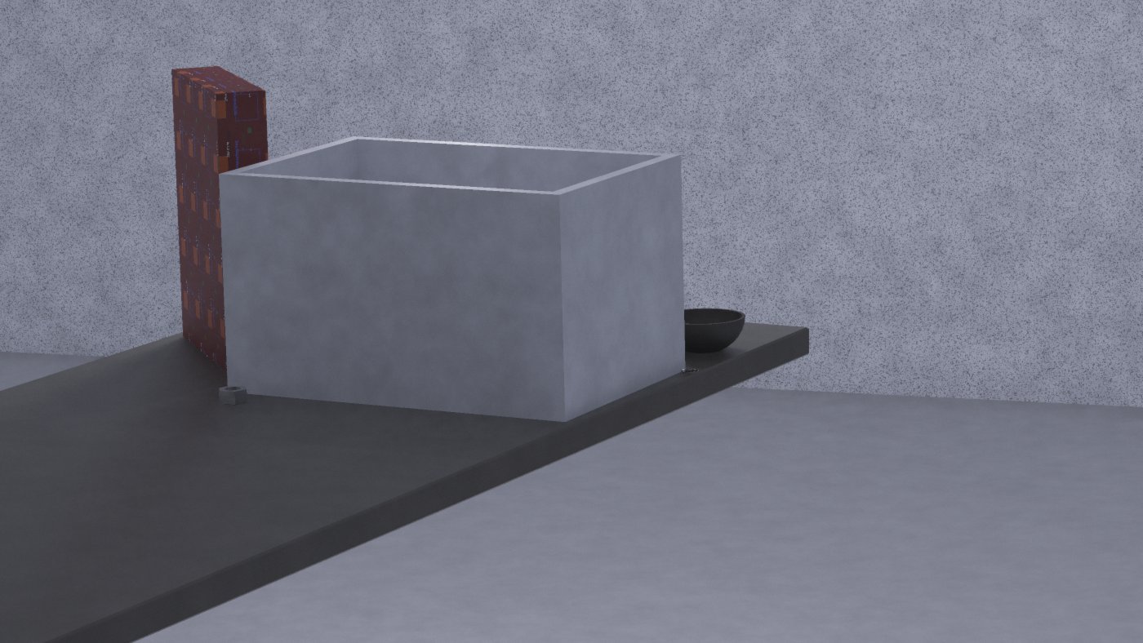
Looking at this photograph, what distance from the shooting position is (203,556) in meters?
3.550

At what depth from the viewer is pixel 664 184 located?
418.5cm

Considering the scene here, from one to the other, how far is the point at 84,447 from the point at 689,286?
3656mm

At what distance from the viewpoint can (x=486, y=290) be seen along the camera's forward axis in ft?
13.268

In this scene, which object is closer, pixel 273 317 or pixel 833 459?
pixel 273 317

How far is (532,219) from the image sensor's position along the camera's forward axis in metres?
4.006

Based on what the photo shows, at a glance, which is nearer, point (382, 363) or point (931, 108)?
point (382, 363)

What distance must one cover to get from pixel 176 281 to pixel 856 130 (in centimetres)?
136.2

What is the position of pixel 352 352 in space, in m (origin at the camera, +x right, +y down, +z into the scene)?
(-0.214, 0.031, 4.128)

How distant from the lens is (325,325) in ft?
13.571

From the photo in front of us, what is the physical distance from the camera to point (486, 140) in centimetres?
764.0

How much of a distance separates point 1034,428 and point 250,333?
10.490 feet

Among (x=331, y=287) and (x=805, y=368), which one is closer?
(x=331, y=287)

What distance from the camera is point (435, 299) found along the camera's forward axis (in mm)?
4072

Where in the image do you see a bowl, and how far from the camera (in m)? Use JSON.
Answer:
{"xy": [711, 329], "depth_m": 4.307}

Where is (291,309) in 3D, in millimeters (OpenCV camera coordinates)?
(-276, -12, 4152)

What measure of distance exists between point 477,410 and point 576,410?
99 millimetres

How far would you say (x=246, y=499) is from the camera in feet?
12.295
